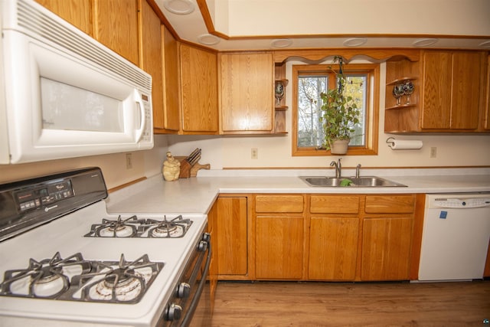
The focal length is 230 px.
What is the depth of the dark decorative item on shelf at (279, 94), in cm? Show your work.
Edges: (279, 80), (279, 105)
Real span ≈ 24.9 cm
Span in the image = 105 - 80 = 25 px
Depth = focal length · real span / span in the image = 230 · 24.9 / 25 = 229.1 cm
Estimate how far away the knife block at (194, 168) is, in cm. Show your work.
Edges: (180, 167), (210, 167)
Real span ≈ 32.1 cm
Span in the image = 210 - 180 = 30 px
Depth = focal length · real span / span in the image = 230 · 32.1 / 30 = 246.1 cm
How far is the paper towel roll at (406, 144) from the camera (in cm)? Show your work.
Edges: (386, 142), (422, 146)
Real span ≈ 37.8 cm
Span in the image = √((422 - 386)² + (146 - 142)²) = 36 px
Depth = focal length · real span / span in the image = 230 · 37.8 / 36 = 241.5 cm
